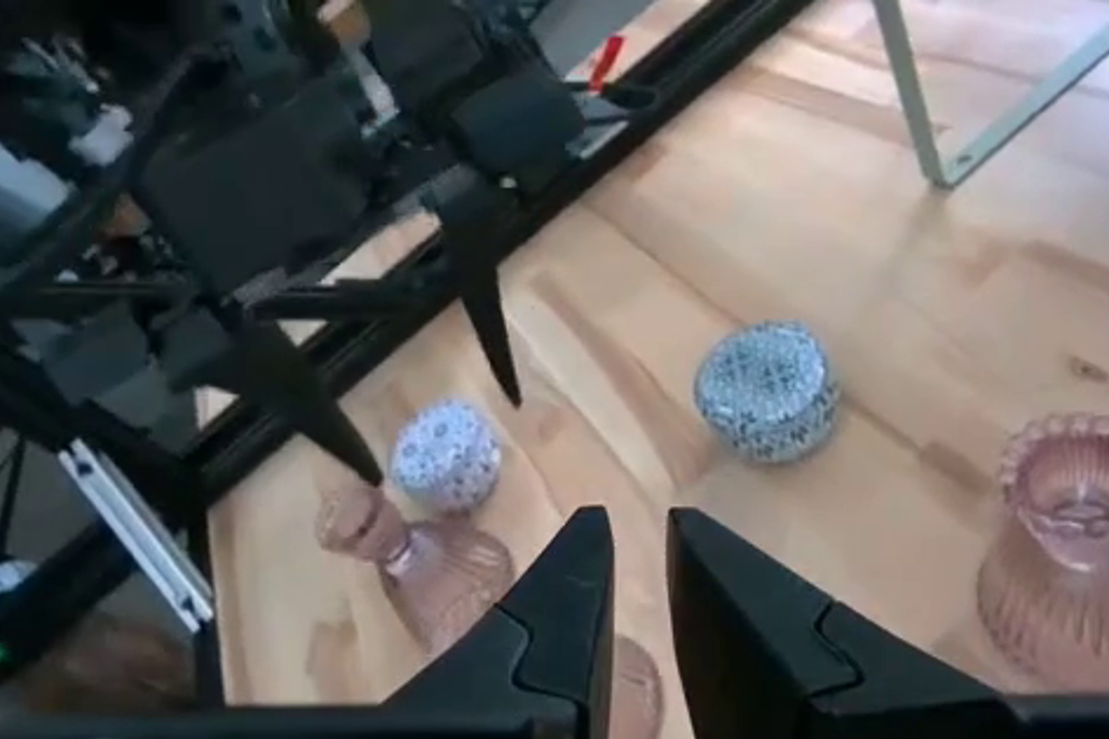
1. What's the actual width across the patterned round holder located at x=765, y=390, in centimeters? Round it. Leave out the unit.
6
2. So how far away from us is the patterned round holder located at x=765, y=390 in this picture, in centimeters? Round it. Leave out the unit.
34
